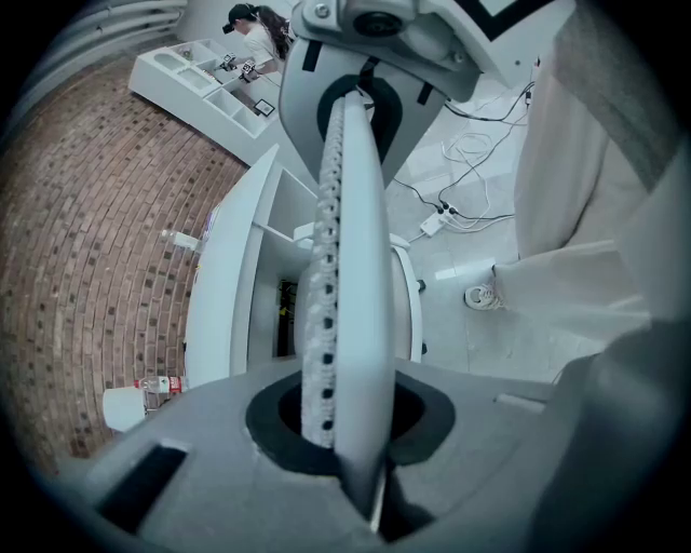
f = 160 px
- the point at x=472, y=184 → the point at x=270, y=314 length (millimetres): 1451
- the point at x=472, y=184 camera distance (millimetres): 768
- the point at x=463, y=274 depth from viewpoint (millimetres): 710
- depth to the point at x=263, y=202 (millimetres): 513
